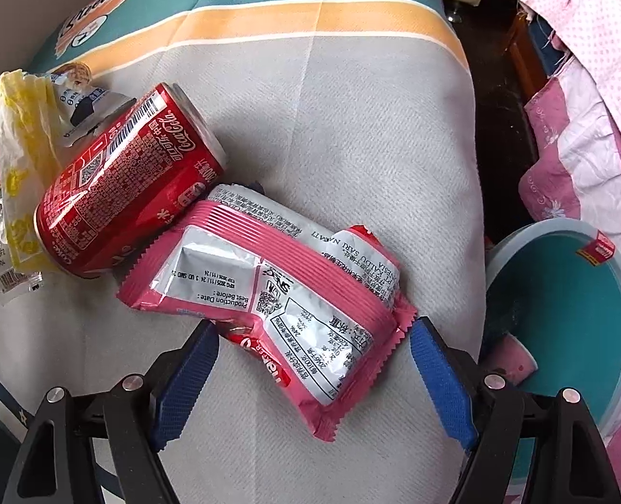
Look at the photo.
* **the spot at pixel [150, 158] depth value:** 101 mm
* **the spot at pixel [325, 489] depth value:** 112 mm
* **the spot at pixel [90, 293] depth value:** 144 mm
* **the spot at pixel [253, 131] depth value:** 150 mm
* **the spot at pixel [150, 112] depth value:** 97 mm
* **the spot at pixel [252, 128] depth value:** 150 mm
